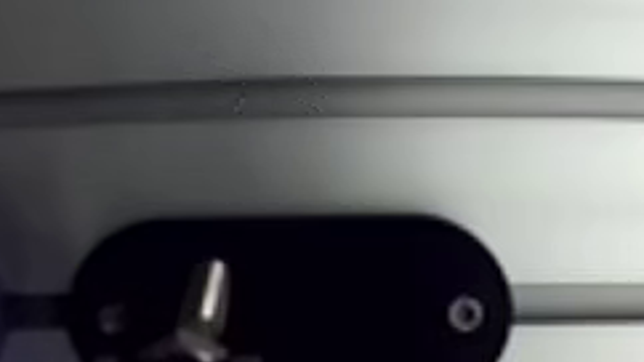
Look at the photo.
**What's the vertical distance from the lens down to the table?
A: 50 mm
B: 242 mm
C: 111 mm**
B

